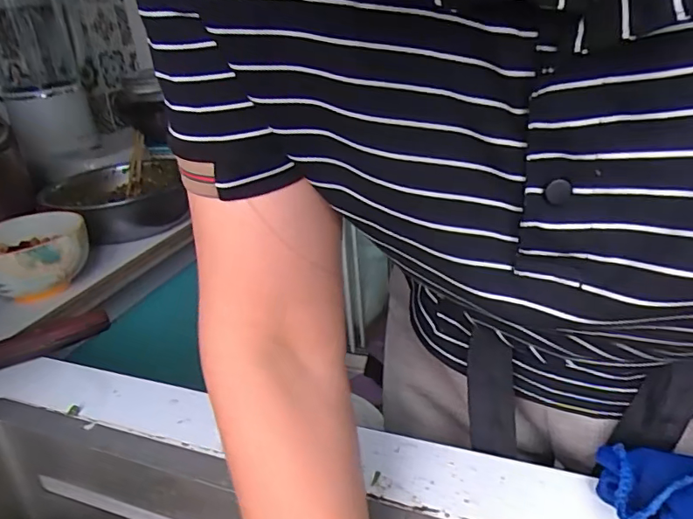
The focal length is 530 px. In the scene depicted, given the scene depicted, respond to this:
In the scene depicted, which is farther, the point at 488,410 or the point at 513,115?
the point at 488,410

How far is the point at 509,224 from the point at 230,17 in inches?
5.24

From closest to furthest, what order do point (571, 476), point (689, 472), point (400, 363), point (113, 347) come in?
point (689, 472) < point (571, 476) < point (400, 363) < point (113, 347)

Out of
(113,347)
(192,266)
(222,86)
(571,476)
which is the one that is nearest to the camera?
(222,86)

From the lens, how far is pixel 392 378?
51.1 cm

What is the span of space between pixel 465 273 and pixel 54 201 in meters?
0.752

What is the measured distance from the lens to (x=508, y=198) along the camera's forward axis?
20.9cm

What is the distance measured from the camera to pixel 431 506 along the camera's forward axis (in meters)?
0.336

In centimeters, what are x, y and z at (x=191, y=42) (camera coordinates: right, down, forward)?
(-6.2, -8.7, 21.0)

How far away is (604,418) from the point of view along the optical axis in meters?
0.353

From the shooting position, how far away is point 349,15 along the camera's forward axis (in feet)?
0.647

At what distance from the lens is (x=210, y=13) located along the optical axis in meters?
0.198

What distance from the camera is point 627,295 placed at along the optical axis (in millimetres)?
198

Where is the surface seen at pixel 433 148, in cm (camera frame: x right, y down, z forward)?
(3.4, -4.4, 21.4)

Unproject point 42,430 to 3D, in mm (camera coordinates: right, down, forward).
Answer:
(-257, 144, 434)

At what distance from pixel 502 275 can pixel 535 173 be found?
0.044m

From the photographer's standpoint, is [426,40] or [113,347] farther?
[113,347]

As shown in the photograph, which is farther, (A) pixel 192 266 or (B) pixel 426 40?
(A) pixel 192 266

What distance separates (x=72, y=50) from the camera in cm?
101.9

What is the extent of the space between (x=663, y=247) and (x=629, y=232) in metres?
0.011

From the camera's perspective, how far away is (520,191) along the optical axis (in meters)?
0.204

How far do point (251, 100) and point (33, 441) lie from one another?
38.1 cm

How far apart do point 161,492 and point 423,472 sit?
7.53 inches
